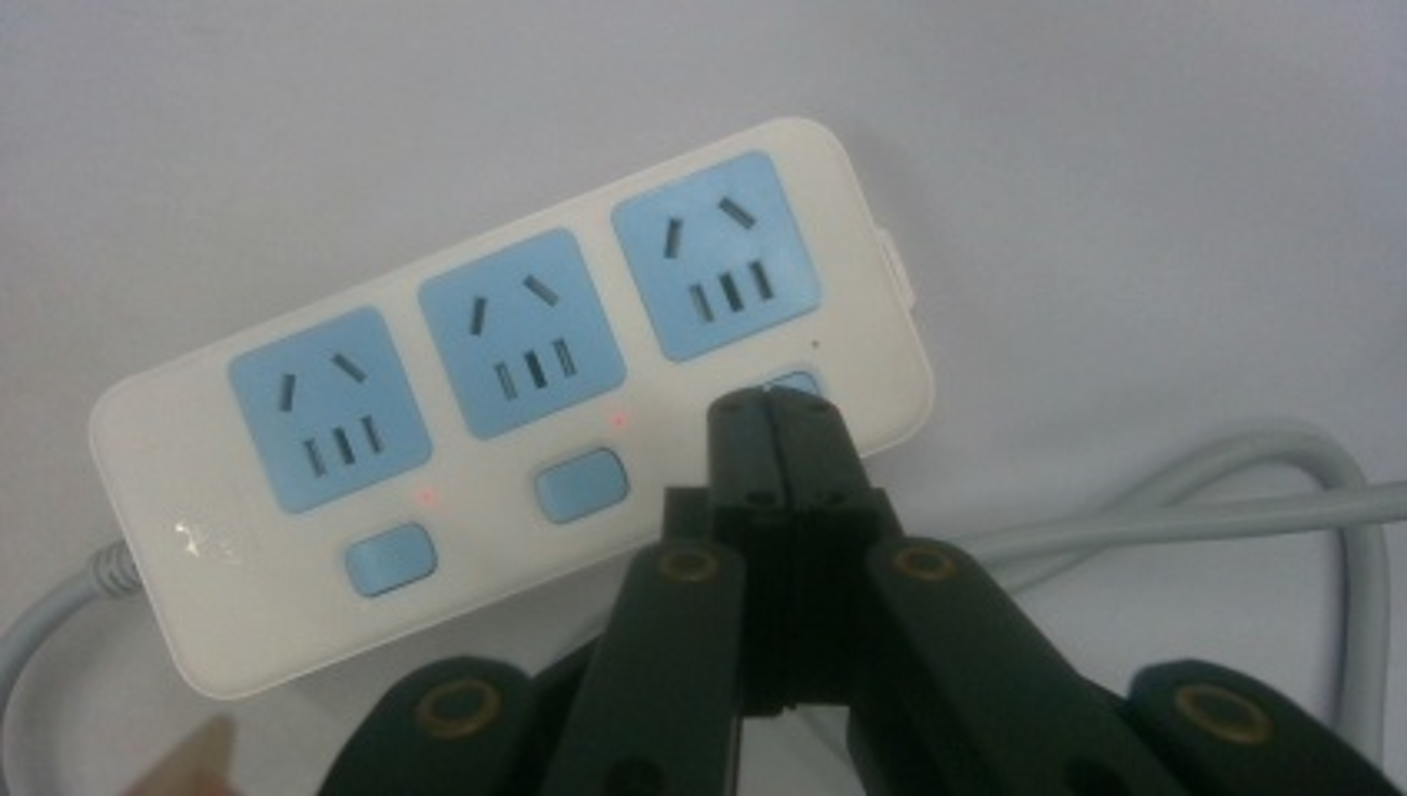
> Teleop here, how wide is the power strip so I can set the jaws?
The power strip: about 2.7 in.
> Report the longest visible dimension of the power strip.
6.5 in or so.
